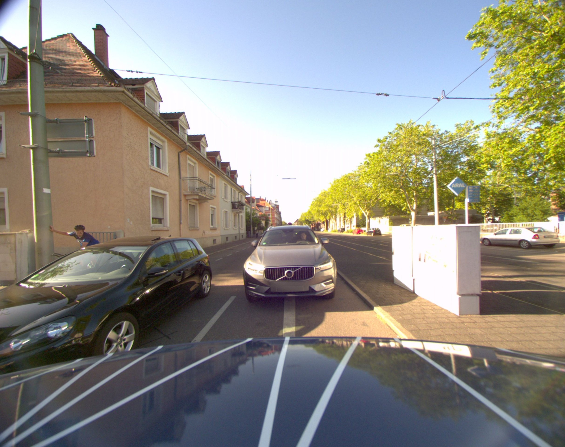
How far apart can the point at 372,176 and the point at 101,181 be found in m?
26.4

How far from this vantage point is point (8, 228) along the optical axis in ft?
31.4

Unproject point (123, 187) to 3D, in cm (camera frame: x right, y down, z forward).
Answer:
(-700, -155, 959)

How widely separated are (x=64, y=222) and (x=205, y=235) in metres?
9.31

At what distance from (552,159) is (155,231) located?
78.0 ft

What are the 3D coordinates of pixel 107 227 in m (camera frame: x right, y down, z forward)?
(-7.62, 0.17, 9.46)

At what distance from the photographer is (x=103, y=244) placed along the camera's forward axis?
371 inches

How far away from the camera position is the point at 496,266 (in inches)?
291

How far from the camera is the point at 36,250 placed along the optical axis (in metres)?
5.93

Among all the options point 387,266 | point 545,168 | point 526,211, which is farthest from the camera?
point 526,211

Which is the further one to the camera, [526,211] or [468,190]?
[468,190]

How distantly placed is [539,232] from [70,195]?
26054mm

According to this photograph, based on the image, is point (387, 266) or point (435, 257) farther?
point (387, 266)

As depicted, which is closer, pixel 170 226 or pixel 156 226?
pixel 156 226

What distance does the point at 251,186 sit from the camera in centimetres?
3914

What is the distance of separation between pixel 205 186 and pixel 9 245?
13085 millimetres

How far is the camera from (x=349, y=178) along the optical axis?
46957 mm

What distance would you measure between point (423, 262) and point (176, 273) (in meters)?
4.62

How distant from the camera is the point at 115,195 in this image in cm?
943

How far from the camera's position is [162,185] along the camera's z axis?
40.9ft

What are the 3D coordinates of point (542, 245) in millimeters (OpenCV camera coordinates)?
(16220, 1368, 12697)

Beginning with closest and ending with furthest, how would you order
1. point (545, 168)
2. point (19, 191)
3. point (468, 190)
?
point (19, 191) < point (545, 168) < point (468, 190)

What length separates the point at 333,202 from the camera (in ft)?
213
